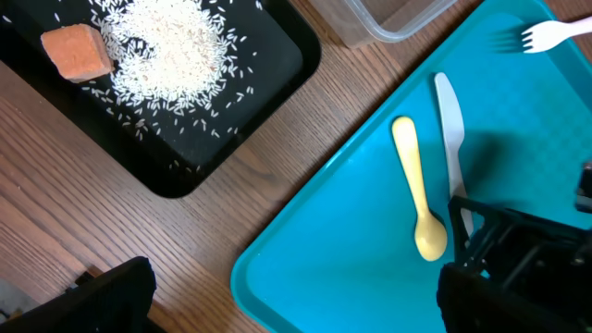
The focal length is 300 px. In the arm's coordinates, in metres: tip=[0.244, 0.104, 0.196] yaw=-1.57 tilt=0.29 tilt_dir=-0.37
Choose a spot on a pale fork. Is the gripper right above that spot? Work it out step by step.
Pale fork: pixel (549, 32)
Where the gripper would land: (273, 163)
Gap right in the picture: about 0.250 m
Gap up in the picture: about 0.124 m
Picture right, in the arm's axes = (cos(yaw), sin(yaw)) = (cos(-1.57), sin(-1.57)) = (0.001, -1.000)
Picture up, in the arm's axes = (-sin(yaw), cos(yaw)) = (1.000, 0.001)
Move = gap right * picture right + gap up * picture up = 0.250 * (0.001, -1.000) + 0.124 * (1.000, 0.001) = (0.124, -0.250) m
Goal = tip + move = (0.244, 0.104) + (0.124, -0.250) = (0.368, -0.146) m
Length of the move = sqrt(0.124^2 + (-0.250)^2) = 0.279 m
Lined up (within 0.02 m)? 0.279 >= 0.02, so no
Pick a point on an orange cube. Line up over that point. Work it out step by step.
Orange cube: pixel (72, 43)
Where the gripper would land: (273, 163)
Gap right in the picture: about -0.158 m
Gap up in the picture: about 0.101 m
Picture right, in the arm's axes = (cos(yaw), sin(yaw)) = (cos(-1.57), sin(-1.57)) = (0.001, -1.000)
Picture up, in the arm's axes = (-sin(yaw), cos(yaw)) = (1.000, 0.001)
Move = gap right * picture right + gap up * picture up = -0.158 * (0.001, -1.000) + 0.101 * (1.000, 0.001) = (0.101, 0.158) m
Goal = tip + move = (0.244, 0.104) + (0.101, 0.158) = (0.345, 0.262) m
Length of the move = sqrt(0.101^2 + 0.158^2) = 0.188 m
Already lined up (within 0.02 m)? 0.188 >= 0.02, so no
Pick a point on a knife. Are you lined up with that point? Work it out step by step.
Knife: pixel (450, 116)
Where the gripper would land: (273, 163)
Gap right in the picture: about 0.175 m
Gap up in the picture: about 0.048 m
Picture right, in the arm's axes = (cos(yaw), sin(yaw)) = (cos(-1.57), sin(-1.57)) = (0.001, -1.000)
Picture up, in the arm's axes = (-sin(yaw), cos(yaw)) = (1.000, 0.001)
Move = gap right * picture right + gap up * picture up = 0.175 * (0.001, -1.000) + 0.048 * (1.000, 0.001) = (0.048, -0.175) m
Goal = tip + move = (0.244, 0.104) + (0.048, -0.175) = (0.292, -0.071) m
Length of the move = sqrt(0.048^2 + (-0.175)^2) = 0.181 m
Lined up (within 0.02 m)? 0.181 >= 0.02, so no
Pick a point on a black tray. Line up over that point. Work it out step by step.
Black tray: pixel (282, 38)
Where the gripper would land: (273, 163)
Gap right in the picture: about 0.008 m
Gap up in the picture: about 0.115 m
Picture right, in the arm's axes = (cos(yaw), sin(yaw)) = (cos(-1.57), sin(-1.57)) = (0.001, -1.000)
Picture up, in the arm's axes = (-sin(yaw), cos(yaw)) = (1.000, 0.001)
Move = gap right * picture right + gap up * picture up = 0.008 * (0.001, -1.000) + 0.115 * (1.000, 0.001) = (0.115, -0.008) m
Goal = tip + move = (0.244, 0.104) + (0.115, -0.008) = (0.359, 0.096) m
Length of the move = sqrt(0.115^2 + (-0.008)^2) = 0.115 m
Already lined up (within 0.02 m)? 0.115 >= 0.02, so no
